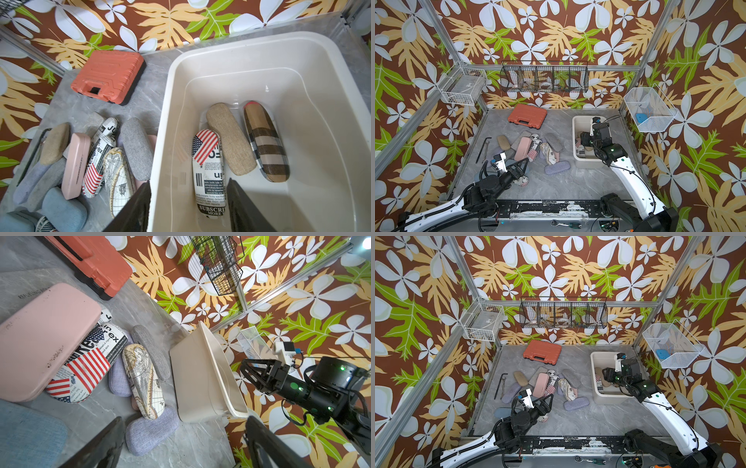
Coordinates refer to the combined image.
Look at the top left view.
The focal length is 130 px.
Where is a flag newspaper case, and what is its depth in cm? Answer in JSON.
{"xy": [209, 170], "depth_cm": 26.5}
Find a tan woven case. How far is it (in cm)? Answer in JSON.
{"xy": [229, 138], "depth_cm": 28.6}
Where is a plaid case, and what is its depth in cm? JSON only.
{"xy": [265, 140], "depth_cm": 24.9}
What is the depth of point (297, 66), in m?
0.203
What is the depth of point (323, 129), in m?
0.166
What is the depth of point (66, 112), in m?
0.549
